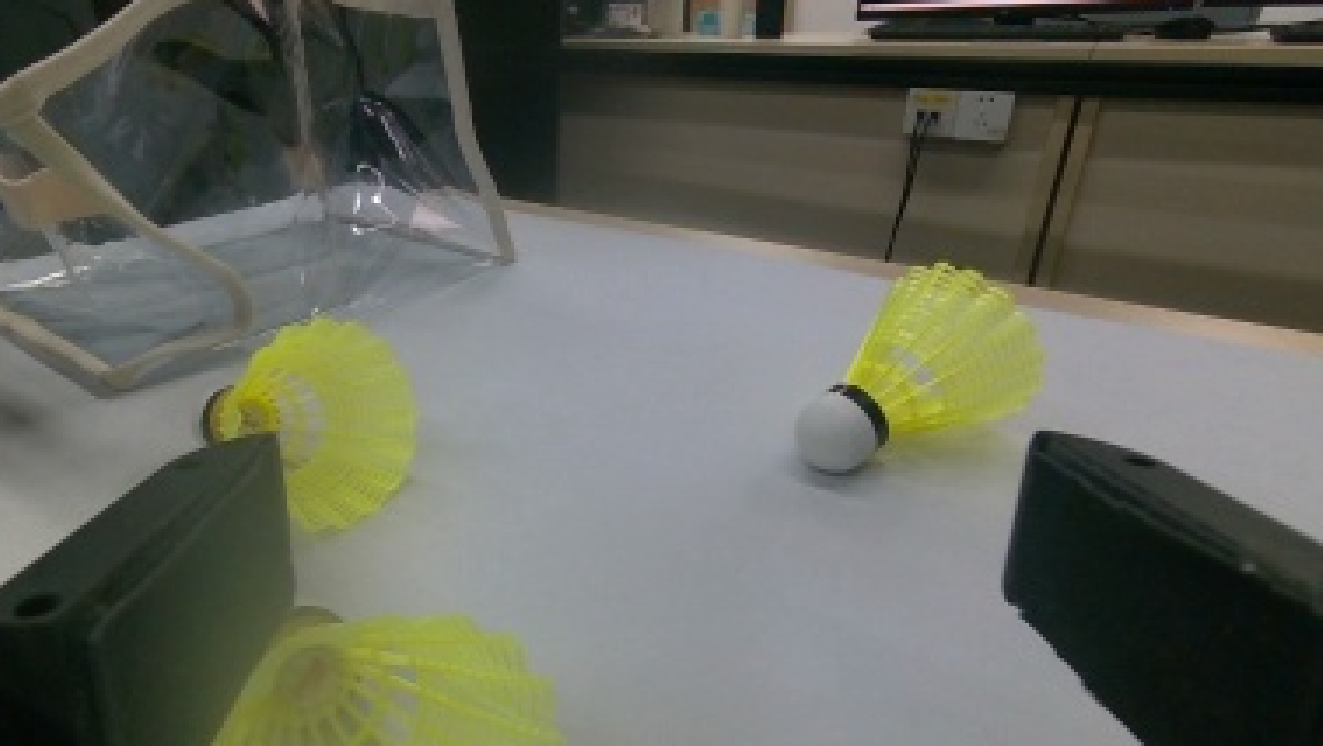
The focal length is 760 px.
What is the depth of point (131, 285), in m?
0.45
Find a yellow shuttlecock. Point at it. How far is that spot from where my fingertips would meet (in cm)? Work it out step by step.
Where the fingertips would meet: at (639, 452), depth ≈ 11.2 cm
Yellow shuttlecock: at (950, 362), depth ≈ 25.3 cm
Ahead = object depth - fingertip depth = 25.3 - 11.2 = 14.1 cm
Right of the fingertips ≈ 11.5 cm
Down from the fingertips ≈ -2.2 cm
Distance = √(ahead² + right² + down²) = √(14.1² + 11.5² + (-2.2)²) = 18.3 cm
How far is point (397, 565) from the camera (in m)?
0.22
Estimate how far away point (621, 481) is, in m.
0.26
